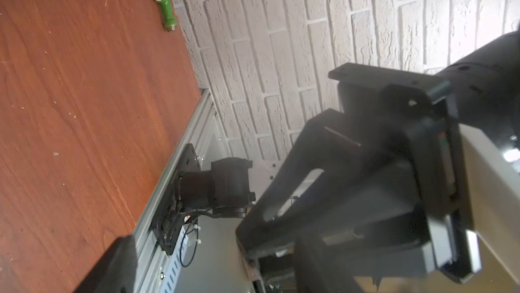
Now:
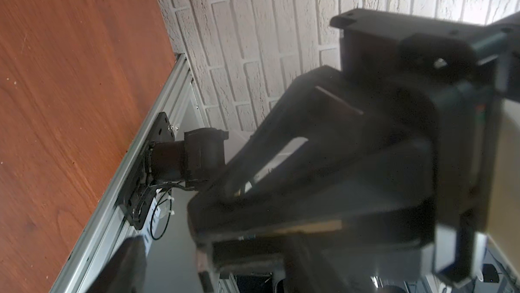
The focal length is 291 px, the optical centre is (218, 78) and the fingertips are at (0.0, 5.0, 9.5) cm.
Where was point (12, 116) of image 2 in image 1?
[72, 145]
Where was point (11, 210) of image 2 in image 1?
[69, 226]
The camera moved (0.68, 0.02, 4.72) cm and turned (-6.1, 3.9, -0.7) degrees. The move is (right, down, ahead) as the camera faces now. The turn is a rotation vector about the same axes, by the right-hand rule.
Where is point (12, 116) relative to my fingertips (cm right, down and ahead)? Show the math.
Match in image 1: (72, 145)
Lens distortion: small
Corrected for the turn = (72, 145) rotated by (6.1, -3.9, 0.7) degrees = (49, 113)
Parallax in x = 49 − 12 = 37 px
Pixels from centre = 49 − 218 = -169 px
Depth = (focal length × move right − pixels from centre × move ahead) ÷ parallax = (291 × 0.68 − (-169) × 4.72) ÷ 37 = (197.88 − (-797.68)) ÷ 37 = 995.56 ÷ 37 = 26.9 cm
Right of the camera ≈ -19.1 cm
Down from the camera ≈ 3.3 cm
From the fingertips = (right, down, depth) − fingertips = (-19.1, 3.3, 26.9) − (0.0, 5.0, 9.5) = (-19.1, -1.7, 17.4) cm
Between the fingers? no
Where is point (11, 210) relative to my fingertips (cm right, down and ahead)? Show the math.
Match in image 1: (69, 226)
Lens distortion: small
Corrected for the turn = (69, 226) rotated by (6.1, -3.9, 0.7) degrees = (49, 192)
Parallax in x = 49 − 11 = 38 px
Pixels from centre = 49 − 218 = -169 px
Depth = (focal length × move right − pixels from centre × move ahead) ÷ parallax = (291 × 0.68 − (-169) × 4.72) ÷ 38 = (197.88 − (-797.68)) ÷ 38 = 995.56 ÷ 38 = 26.2 cm
Right of the camera ≈ -18.6 cm
Down from the camera ≈ 11.1 cm
From the fingertips = (right, down, depth) − fingertips = (-18.6, 11.1, 26.2) − (0.0, 5.0, 9.5) = (-18.6, 6.1, 16.7) cm
Between the fingers? no
